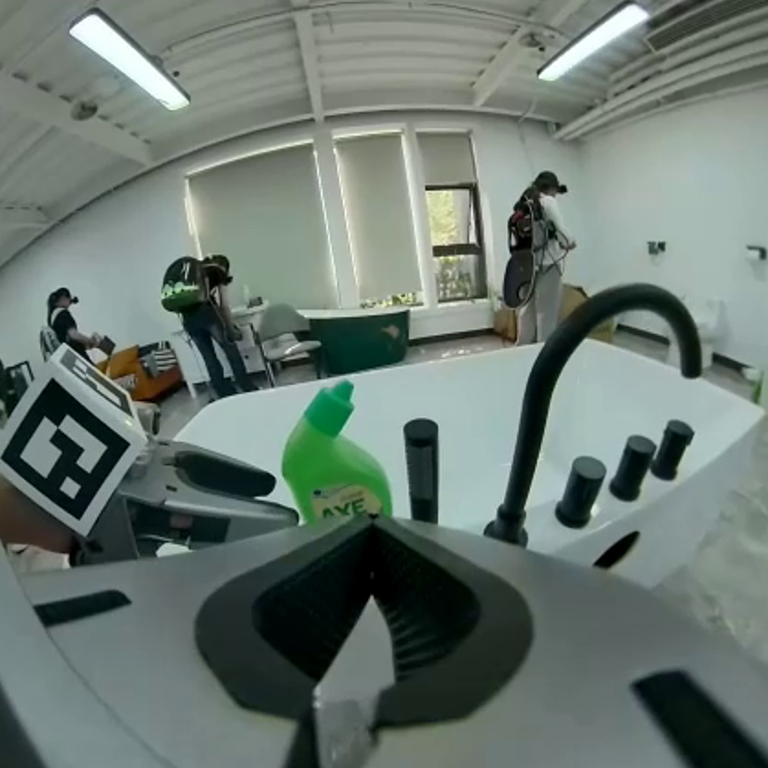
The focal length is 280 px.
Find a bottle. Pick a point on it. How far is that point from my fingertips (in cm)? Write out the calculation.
Where the fingertips would meet: pixel (355, 513), depth ≈ 10.7 cm
Bottle: pixel (334, 468), depth ≈ 20.2 cm
Ahead = object depth - fingertip depth = 20.2 - 10.7 = 9.5 cm
Right of the fingertips ≈ -2.2 cm
Down from the fingertips ≈ 1.1 cm
Straight-line distance = sqrt(ahead^2 + right^2 + down^2) = sqrt(9.5^2 + (-2.2)^2 + 1.1^2) = 9.8 cm
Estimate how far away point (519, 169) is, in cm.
258.9
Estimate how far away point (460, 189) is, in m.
2.879
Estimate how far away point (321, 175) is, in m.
2.525
